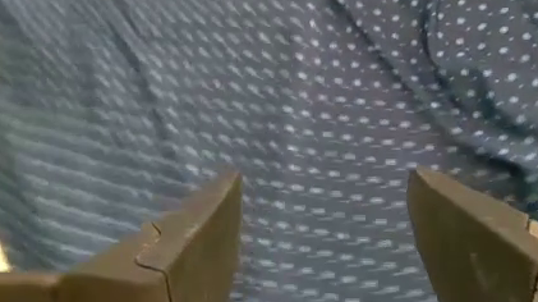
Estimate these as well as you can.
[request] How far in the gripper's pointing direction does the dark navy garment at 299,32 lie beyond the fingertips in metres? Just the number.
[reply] 0.250
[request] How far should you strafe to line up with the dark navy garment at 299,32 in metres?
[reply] 0.002 left
